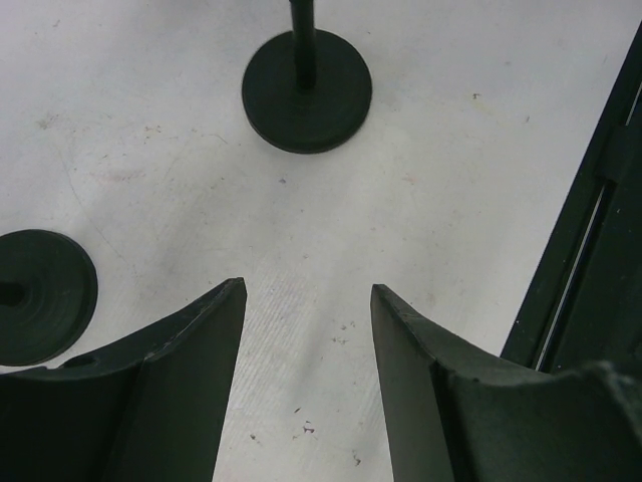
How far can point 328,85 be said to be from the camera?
1.126 feet

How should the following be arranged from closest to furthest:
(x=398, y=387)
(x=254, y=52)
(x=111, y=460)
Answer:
(x=111, y=460) < (x=398, y=387) < (x=254, y=52)

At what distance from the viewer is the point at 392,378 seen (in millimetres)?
105

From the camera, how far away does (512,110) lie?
0.351 meters

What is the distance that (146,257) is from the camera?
328 millimetres

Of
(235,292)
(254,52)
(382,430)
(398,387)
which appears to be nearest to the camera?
(398,387)

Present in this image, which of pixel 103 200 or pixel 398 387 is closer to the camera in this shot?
pixel 398 387

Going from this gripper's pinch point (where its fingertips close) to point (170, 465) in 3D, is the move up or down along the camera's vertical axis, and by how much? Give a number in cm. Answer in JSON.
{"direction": "down", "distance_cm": 2.9}

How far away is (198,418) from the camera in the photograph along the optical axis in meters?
0.099

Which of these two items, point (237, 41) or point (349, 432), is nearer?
point (349, 432)

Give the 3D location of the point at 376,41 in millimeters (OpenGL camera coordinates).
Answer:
(54, 190, -366)

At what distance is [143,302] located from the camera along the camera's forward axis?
0.321 metres

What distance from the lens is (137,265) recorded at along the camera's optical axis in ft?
1.073

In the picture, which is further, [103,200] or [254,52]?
[254,52]

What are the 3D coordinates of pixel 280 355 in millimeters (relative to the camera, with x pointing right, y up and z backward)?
(-30, -87, -311)

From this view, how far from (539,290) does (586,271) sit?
1.69 inches

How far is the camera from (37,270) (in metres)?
0.312

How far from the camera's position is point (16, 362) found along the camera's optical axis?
0.301 metres

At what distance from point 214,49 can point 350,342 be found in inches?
11.55

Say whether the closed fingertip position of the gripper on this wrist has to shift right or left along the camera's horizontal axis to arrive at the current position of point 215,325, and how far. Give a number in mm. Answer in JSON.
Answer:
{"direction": "left", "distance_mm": 25}

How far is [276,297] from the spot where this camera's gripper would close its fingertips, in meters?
0.175

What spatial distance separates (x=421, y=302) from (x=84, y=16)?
16.25 inches

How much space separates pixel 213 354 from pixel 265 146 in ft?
0.866

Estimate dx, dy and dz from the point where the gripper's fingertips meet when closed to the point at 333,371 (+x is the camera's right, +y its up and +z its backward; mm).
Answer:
(16, -81, -159)

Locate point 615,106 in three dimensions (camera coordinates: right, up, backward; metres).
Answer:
(0.270, 0.126, -0.355)

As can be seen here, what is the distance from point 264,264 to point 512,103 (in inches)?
10.35
